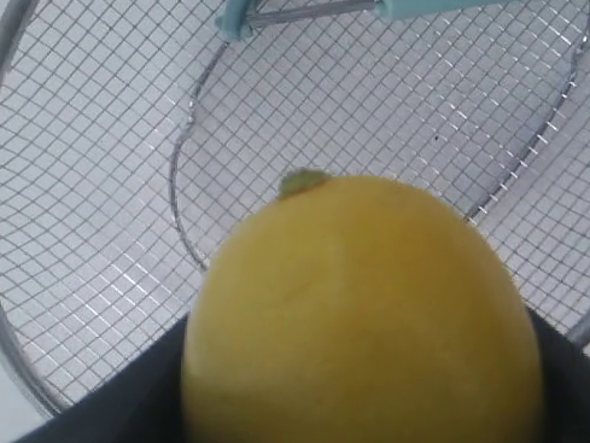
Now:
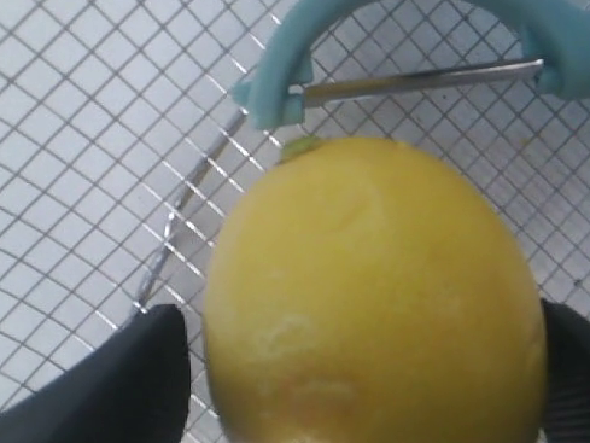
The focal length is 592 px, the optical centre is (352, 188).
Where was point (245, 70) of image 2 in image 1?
[211, 11]
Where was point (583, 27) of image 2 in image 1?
out of view
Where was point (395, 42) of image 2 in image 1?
out of view
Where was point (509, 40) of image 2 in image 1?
out of view
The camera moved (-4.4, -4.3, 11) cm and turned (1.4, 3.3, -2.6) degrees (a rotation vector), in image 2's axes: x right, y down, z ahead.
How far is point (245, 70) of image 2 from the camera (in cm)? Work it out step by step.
Match in image 1: (211, 11)
Lens distortion: small
Without the rotation = (211, 11) rotated by (-1.4, -3.3, 2.6) degrees = (184, 17)
Shift in x = 184 - 245 = -61 px
Pixels from centre = 184 - 352 = -168 px
Depth = (focal length × move right - pixels from centre × move ahead) / shift = (592 × (-4.4) - (-168) × 11) / (-61) = (-2604.8 - (-1848)) / (-61) = -756.8 / (-61) = 12.4 cm
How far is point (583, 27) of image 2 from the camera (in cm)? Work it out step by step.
Match in image 1: out of view, so can't triangulate
Depth by eye ≈ 11.9 cm
